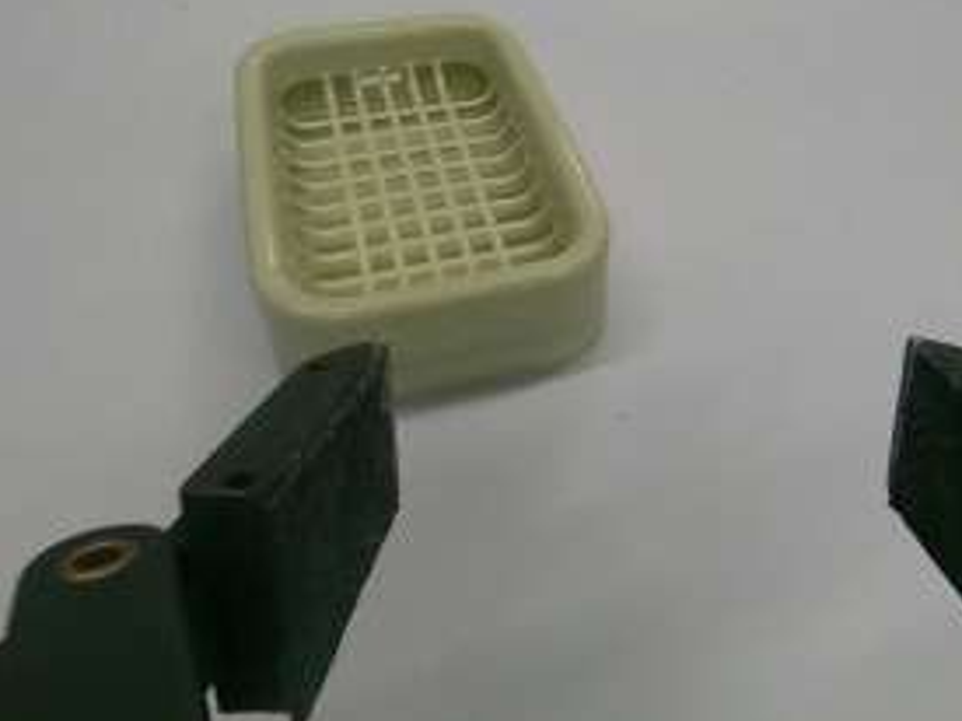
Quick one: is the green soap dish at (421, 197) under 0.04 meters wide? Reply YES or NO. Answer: NO
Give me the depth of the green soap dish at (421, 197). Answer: 217 millimeters
